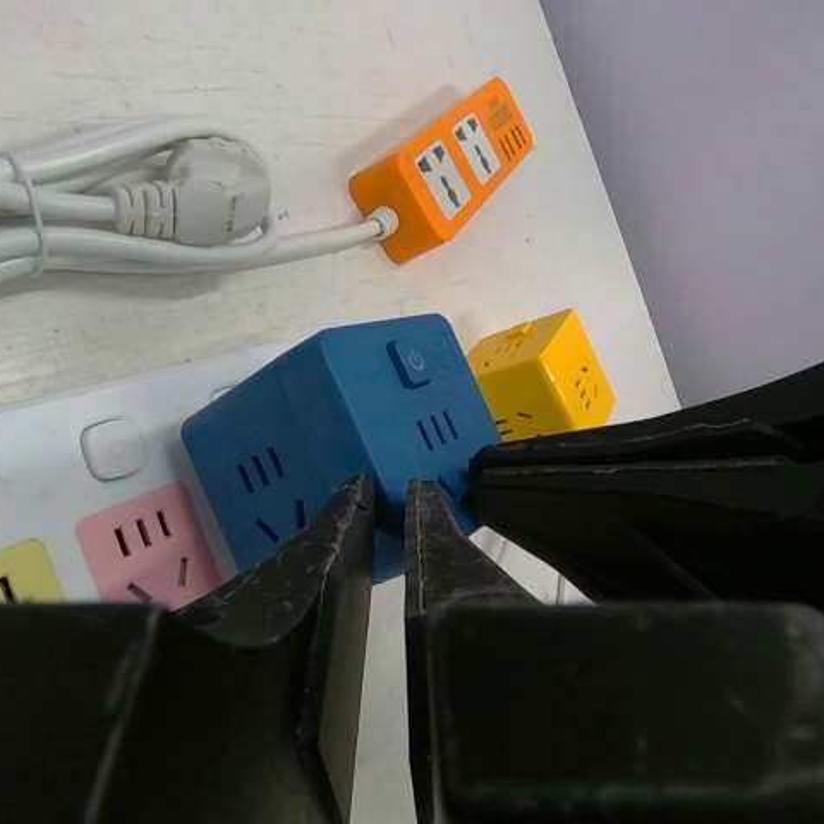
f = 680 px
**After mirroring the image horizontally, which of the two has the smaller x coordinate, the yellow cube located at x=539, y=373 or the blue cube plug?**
the yellow cube

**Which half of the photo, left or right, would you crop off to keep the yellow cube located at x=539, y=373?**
left

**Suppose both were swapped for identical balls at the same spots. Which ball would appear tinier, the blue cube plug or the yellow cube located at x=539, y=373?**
the yellow cube

